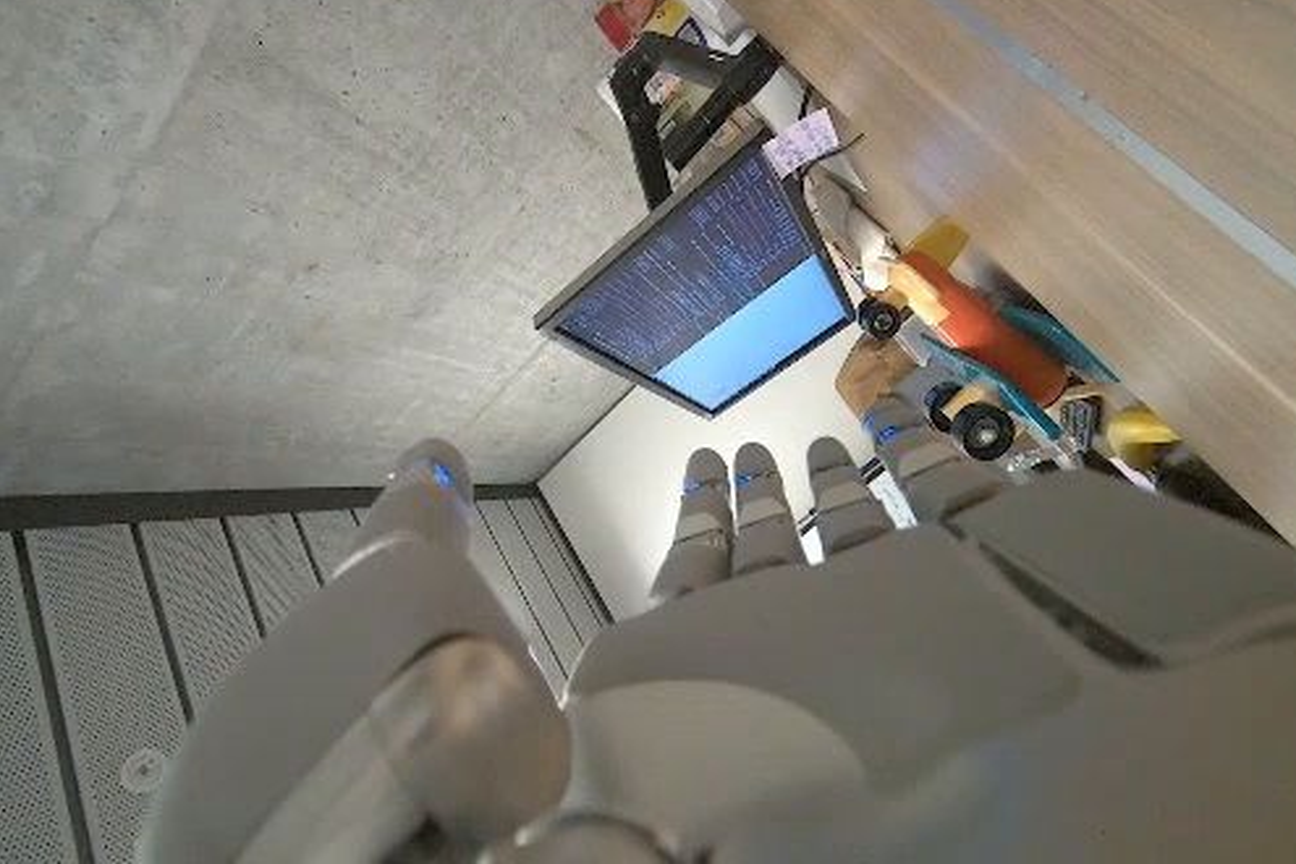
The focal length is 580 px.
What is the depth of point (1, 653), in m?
1.05
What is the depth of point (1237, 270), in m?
0.28
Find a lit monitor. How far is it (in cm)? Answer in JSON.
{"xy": [721, 276], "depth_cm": 84.8}
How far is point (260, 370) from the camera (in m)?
1.36
